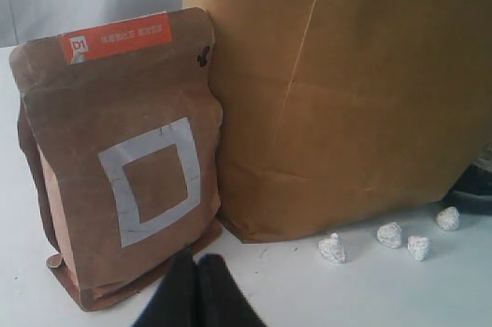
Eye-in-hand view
Query: Please work out how wide the bag at (121, 117) is. Answer in cm. A rough figure will do.
Result: 12 centimetres.
